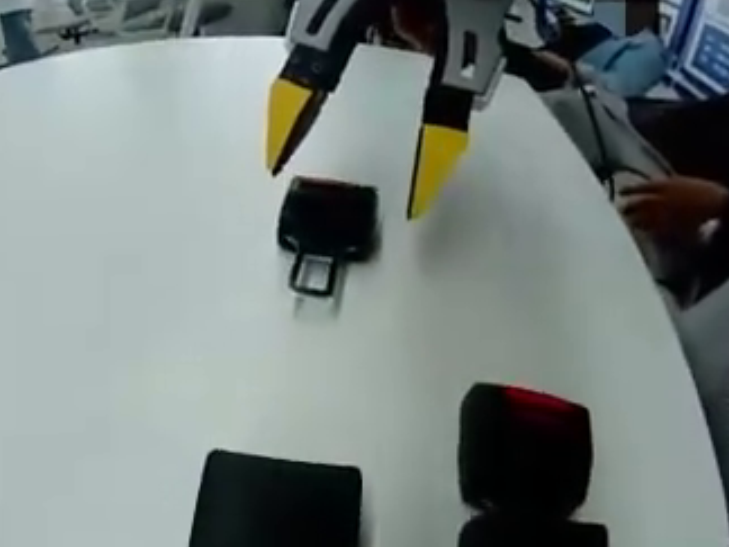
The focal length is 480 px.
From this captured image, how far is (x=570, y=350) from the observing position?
0.763ft

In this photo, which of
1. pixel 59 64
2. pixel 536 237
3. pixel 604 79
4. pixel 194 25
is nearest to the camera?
pixel 536 237

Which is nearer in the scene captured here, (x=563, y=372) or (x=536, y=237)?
(x=563, y=372)

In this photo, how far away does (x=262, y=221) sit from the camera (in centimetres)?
26.7

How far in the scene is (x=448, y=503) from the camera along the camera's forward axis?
0.532 feet

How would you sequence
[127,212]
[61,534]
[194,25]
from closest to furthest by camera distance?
[61,534]
[127,212]
[194,25]

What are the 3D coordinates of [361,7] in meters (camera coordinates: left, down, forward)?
(-0.005, -0.142, 0.224)

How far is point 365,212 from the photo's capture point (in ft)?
0.80

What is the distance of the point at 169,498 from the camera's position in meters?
0.14

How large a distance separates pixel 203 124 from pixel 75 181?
11.2cm

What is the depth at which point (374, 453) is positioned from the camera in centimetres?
17.3

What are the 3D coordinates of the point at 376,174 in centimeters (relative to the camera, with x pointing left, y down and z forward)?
(-1.0, -6.8, 32.2)

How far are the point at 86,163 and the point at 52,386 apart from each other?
20.4 centimetres

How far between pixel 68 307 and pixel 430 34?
24.6 cm

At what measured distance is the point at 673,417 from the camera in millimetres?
215

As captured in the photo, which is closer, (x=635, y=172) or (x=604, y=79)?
(x=635, y=172)

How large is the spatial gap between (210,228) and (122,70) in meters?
0.36

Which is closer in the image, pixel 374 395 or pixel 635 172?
pixel 374 395

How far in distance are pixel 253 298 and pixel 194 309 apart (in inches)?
1.11

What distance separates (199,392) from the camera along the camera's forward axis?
17.9cm

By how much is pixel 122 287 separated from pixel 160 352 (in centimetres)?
5.0

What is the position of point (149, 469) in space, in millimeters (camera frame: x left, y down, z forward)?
(79, 71, 152)

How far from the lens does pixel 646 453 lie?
19.4 cm
